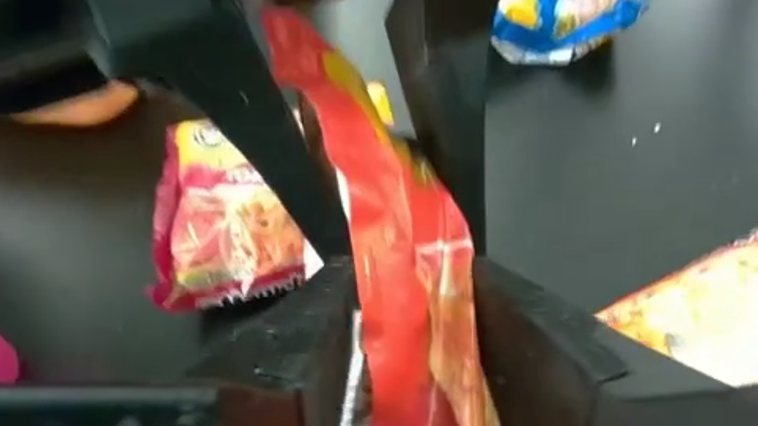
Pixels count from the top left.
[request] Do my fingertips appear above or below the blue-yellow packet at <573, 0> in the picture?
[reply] In the picture, the fingertips are below the blue-yellow packet at <573, 0>.
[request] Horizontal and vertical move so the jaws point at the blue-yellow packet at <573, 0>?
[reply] Move 122 millimetres right and 58 millimetres up to align with the blue-yellow packet at <573, 0>.
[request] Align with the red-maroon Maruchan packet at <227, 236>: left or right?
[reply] The answer is left.
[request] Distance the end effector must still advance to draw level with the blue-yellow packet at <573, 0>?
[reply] 250 millimetres or so.
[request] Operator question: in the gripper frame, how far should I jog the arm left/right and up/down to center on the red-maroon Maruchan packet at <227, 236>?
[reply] To center the red-maroon Maruchan packet at <227, 236> on the tool axis, the gripper moves 75 millimetres left and 46 millimetres down.
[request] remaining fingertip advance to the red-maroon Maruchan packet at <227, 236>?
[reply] 117 millimetres along the approach axis.
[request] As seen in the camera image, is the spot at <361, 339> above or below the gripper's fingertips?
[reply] In the camera image, the spot at <361, 339> is below the gripper's fingertips.
